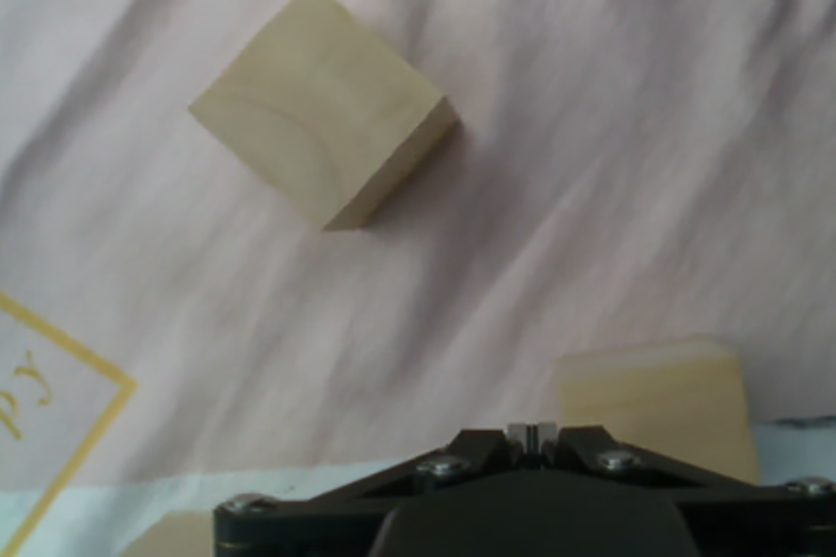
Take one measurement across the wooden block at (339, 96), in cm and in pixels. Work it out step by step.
Actual size ≈ 5.8 cm
Endpoints: (266, 177), (386, 46)
Size in pixels = √((386 - 266)² + (177 - 46)²) = 178 px
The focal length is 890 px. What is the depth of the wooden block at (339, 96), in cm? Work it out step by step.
Distance from the camera = focal length · actual size / size in pixels = 890 · 5.8 / 178 = 29.0 cm
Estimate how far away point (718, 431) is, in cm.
29.3
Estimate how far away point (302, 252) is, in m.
0.348
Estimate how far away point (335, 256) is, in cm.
34.8
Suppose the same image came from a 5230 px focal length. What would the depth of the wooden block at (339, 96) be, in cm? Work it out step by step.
Distance from the camera = focal length · actual size / size in pixels = 5230 · 5.8 / 178 = 170.4 cm
